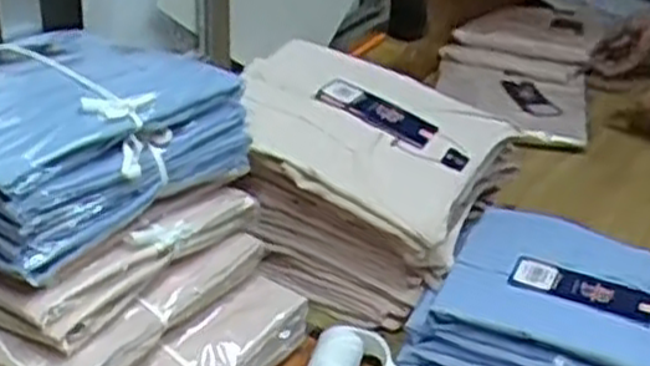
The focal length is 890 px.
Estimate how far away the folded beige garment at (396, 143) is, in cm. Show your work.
Edge pixels: (243, 71), (478, 182)
Real size ≈ 25.4 cm
Size in pixels = √((478 - 243)² + (182 - 71)²) = 260 px
Distance from the camera = focal length × real size / size in pixels = 890 × 25.4 / 260 = 86.9 cm
